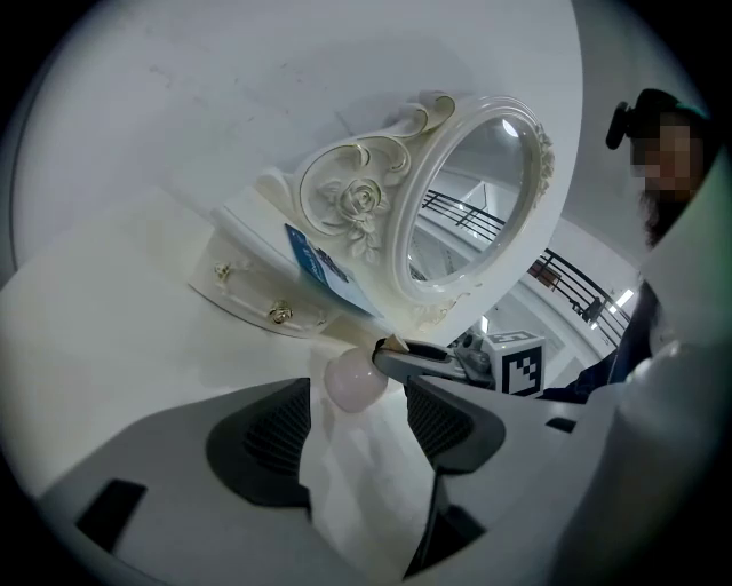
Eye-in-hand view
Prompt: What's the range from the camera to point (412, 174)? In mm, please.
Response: 239 mm

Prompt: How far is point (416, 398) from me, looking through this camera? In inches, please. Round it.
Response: 3 in

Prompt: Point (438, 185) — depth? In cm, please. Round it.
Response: 509 cm

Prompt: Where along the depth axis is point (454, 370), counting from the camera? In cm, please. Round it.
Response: 16 cm

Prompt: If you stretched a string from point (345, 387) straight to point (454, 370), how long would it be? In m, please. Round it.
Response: 0.12 m

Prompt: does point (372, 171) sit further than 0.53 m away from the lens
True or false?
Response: false

